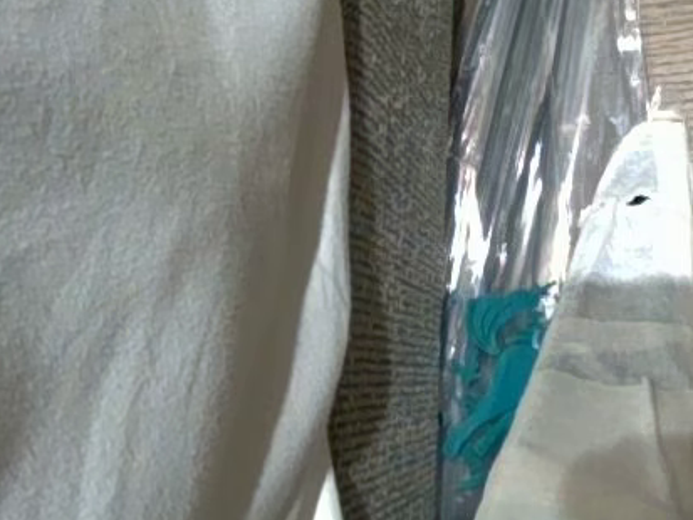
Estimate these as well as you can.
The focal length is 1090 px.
Input: Please report the distance between the lens and pixel (467, 79).
Output: 604 mm.
Input: Please report the distance between the lens and pixel (391, 428).
Output: 391 mm.
Input: Please report the distance between the lens and pixel (188, 195).
Output: 201 mm.
Input: Please report the distance between the lens and pixel (297, 448).
Output: 273 mm.
Input: Please report the distance between the lens and pixel (299, 232).
Output: 259 mm.
Input: Please report the distance between the lens and pixel (536, 143).
Output: 592 mm.
